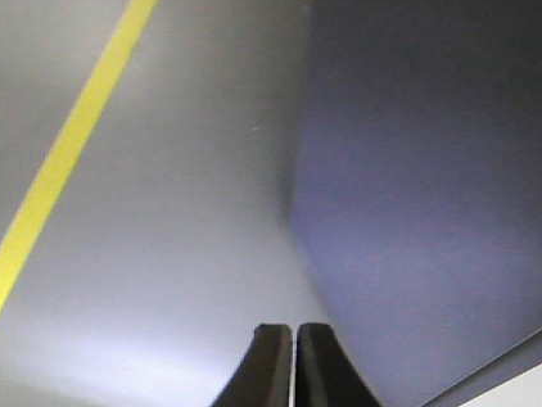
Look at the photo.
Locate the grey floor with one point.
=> (117, 247)
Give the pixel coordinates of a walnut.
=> I don't see the walnut anywhere in the frame.
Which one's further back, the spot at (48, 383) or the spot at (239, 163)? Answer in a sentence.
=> Between the spot at (48, 383) and the spot at (239, 163), the more distant from the lens is the spot at (239, 163).
